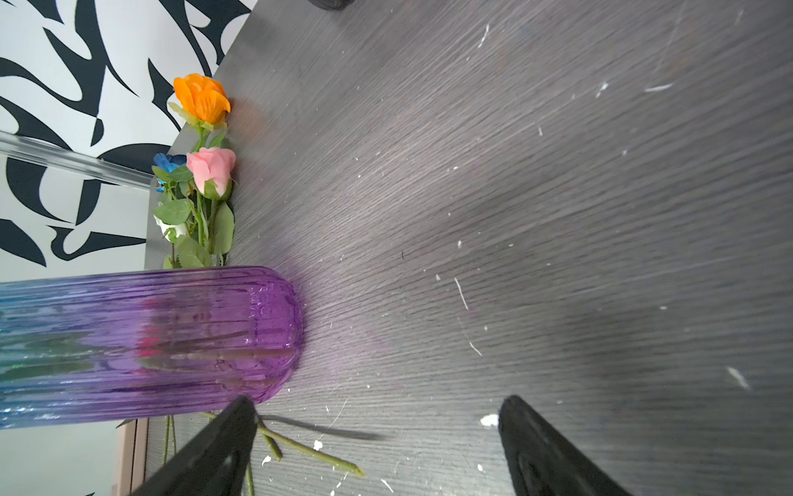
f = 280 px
Direction to move the gripper sideways, toward the purple vase: left.
The purple vase is the target; the vertical direction the orange rose needs to travel in the image is down.
Best lateral move for the gripper to clear the orange rose: right.
Pushing the purple vase to the orange rose moves it, in depth from the camera, farther
